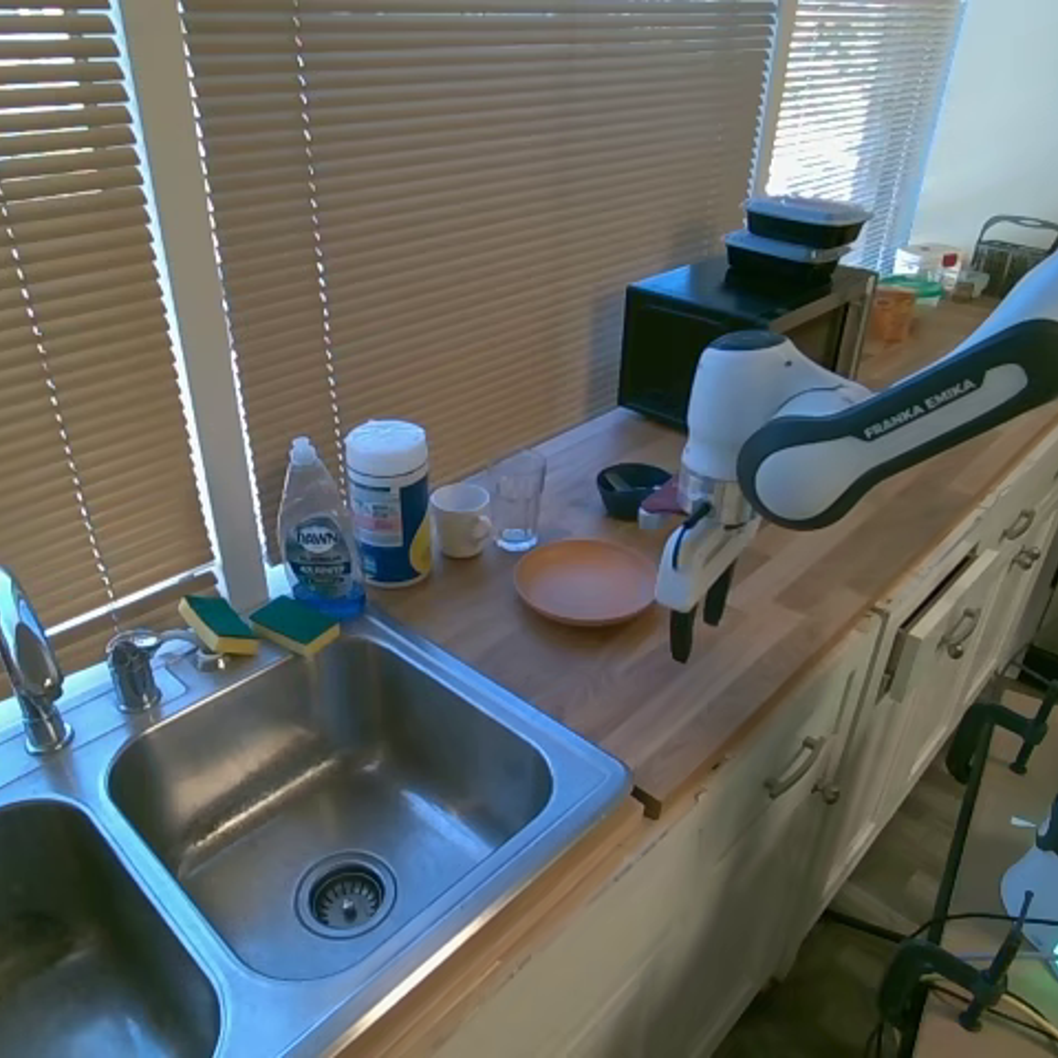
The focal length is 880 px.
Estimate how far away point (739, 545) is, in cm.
95.3
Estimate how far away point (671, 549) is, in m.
0.854
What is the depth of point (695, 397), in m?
0.840
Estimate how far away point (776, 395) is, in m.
0.808
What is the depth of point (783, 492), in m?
0.727
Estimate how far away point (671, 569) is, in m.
0.857
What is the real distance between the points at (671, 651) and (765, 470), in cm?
29.3
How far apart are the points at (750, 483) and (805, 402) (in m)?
0.094
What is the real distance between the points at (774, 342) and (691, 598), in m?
0.253
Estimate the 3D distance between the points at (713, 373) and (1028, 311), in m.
0.250
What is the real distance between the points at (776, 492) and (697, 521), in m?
0.130
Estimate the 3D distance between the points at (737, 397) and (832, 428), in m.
0.120
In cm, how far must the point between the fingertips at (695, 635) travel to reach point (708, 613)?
4.0
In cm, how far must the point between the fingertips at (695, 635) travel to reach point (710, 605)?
4.4
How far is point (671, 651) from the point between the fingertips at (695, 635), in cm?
4.9
